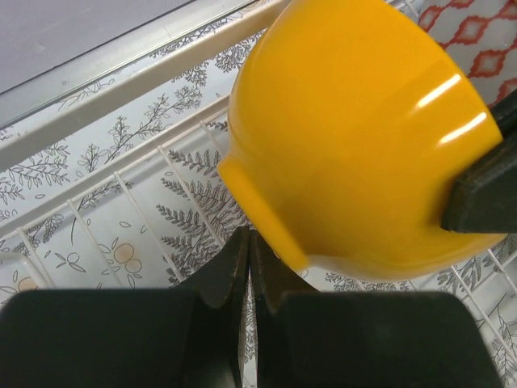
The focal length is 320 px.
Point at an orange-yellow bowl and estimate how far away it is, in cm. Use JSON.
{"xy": [358, 121], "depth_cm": 7.4}
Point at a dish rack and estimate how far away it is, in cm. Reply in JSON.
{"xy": [108, 206], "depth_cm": 20.1}
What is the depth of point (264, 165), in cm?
9.3
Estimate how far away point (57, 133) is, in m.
0.107
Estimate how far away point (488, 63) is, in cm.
16.9
